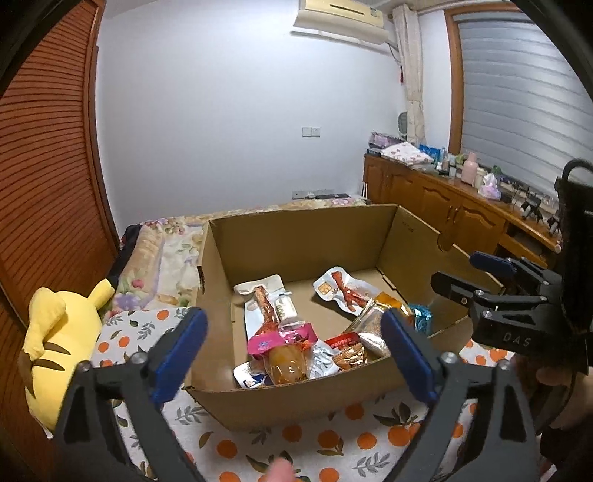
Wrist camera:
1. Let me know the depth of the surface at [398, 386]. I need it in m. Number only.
0.20
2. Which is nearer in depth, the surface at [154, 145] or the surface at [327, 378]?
surface at [327, 378]
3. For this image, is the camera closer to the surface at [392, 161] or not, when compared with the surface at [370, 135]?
yep
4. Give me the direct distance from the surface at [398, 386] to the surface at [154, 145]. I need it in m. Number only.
2.10
